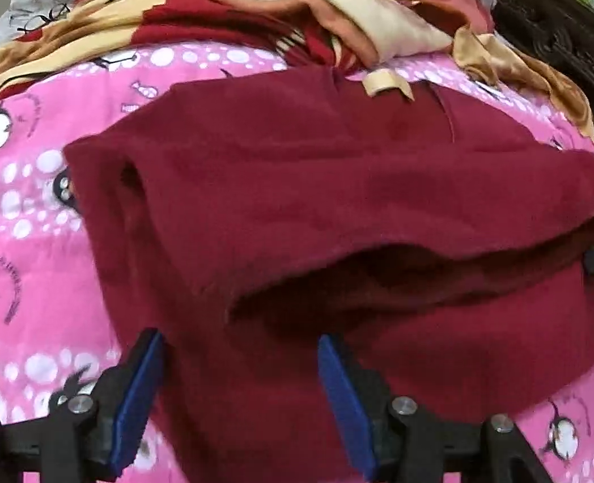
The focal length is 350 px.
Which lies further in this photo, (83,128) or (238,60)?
(238,60)

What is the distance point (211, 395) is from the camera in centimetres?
13.4

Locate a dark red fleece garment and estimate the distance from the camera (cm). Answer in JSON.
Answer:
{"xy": [340, 200], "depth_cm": 16.8}

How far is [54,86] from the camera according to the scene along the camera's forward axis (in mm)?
198

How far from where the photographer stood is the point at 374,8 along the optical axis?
27.0cm

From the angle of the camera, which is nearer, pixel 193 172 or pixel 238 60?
pixel 193 172

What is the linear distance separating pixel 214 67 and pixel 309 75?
75 millimetres

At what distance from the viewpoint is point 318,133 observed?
21.3cm

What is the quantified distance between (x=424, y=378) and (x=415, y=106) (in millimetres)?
197

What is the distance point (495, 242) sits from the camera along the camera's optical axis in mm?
169

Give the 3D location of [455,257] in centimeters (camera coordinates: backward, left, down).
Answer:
(-15.6, -7.7, 0.7)

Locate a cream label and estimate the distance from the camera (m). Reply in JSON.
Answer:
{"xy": [387, 84], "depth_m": 0.233}

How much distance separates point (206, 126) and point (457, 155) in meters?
0.159

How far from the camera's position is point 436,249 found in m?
0.154

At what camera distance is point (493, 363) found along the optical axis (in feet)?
0.489

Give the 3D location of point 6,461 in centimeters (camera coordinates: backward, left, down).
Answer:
(-4.7, 6.4, 5.2)

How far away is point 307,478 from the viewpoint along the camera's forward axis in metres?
0.139

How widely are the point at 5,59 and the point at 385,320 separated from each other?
1.487 ft

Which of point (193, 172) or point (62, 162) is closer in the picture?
point (193, 172)
